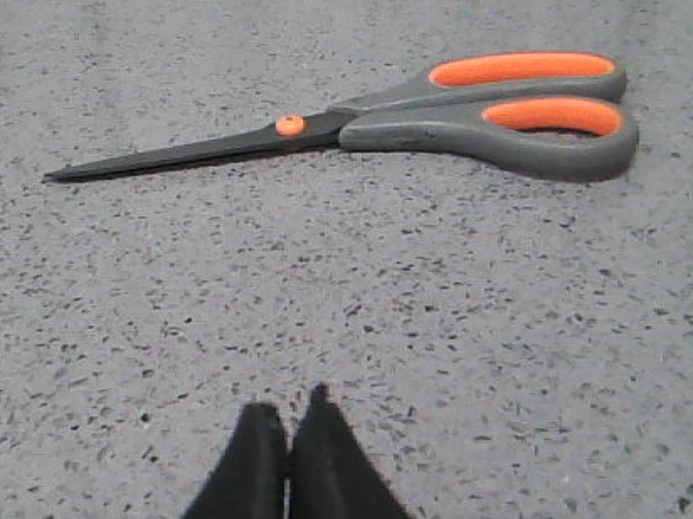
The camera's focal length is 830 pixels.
The scissors seen at (424,123) is at a depth of 27.3 cm.
The estimated depth of the point at (115,212) from the camera is 24.5 cm.
Between the point at (491,373) and the point at (298,123), the one more in the foreground is the point at (491,373).
